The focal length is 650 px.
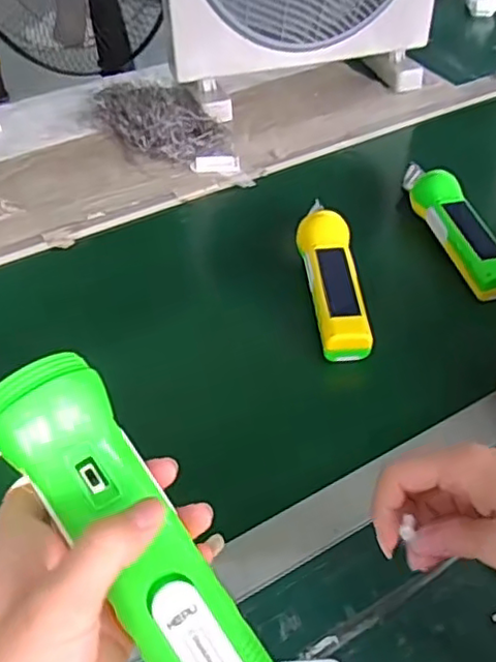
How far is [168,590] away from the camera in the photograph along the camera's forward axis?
25.4cm

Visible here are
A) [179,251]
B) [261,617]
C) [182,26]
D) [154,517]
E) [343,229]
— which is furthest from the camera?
[179,251]

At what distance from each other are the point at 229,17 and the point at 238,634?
2.599ft

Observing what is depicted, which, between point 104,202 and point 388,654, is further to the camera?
point 104,202

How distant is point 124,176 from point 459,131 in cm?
56.3

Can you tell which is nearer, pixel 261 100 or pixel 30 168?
pixel 30 168

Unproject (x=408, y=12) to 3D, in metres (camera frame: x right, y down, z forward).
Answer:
(0.221, -0.434, 0.934)

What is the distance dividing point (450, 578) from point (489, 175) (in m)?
0.815

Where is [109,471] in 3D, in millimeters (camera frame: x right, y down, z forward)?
(-58, 58, 267)

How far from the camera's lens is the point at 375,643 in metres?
0.399

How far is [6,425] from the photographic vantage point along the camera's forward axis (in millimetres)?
270

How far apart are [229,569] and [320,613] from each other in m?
0.071

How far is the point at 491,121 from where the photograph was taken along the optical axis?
1040mm

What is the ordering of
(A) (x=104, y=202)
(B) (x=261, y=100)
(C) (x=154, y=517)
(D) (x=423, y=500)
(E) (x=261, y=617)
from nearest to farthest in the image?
(C) (x=154, y=517) → (D) (x=423, y=500) → (E) (x=261, y=617) → (A) (x=104, y=202) → (B) (x=261, y=100)

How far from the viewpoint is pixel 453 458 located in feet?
1.099

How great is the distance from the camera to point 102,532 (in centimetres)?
23.0

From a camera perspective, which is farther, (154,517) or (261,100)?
(261,100)

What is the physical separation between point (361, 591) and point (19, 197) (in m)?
0.599

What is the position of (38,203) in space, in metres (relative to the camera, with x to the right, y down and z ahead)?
(-0.243, -0.147, 0.778)

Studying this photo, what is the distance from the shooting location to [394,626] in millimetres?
407

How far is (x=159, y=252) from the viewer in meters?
1.204

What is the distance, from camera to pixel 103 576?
22.3 cm

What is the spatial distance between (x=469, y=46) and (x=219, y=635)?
123.3cm
